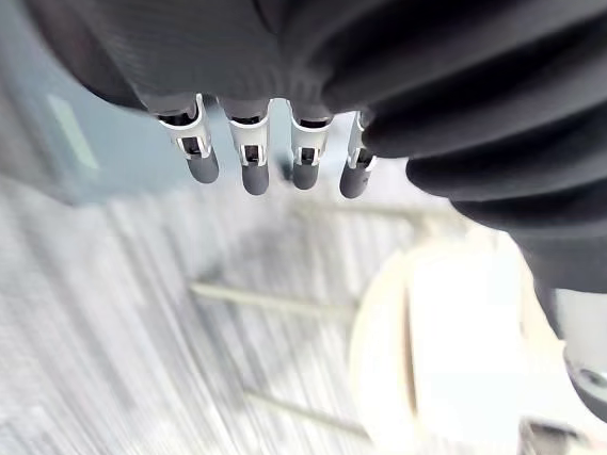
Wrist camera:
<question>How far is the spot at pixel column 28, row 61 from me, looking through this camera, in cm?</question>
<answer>49.7 cm.</answer>
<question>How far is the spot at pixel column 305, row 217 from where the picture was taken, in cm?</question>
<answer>The camera is 97.0 cm from the spot at pixel column 305, row 217.</answer>
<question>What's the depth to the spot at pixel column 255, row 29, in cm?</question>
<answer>Somewhere near 6.4 cm.</answer>
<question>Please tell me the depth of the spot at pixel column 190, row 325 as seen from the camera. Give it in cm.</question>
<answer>Its depth is about 70.9 cm.</answer>
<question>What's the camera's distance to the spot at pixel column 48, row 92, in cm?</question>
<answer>Roughly 50.6 cm.</answer>
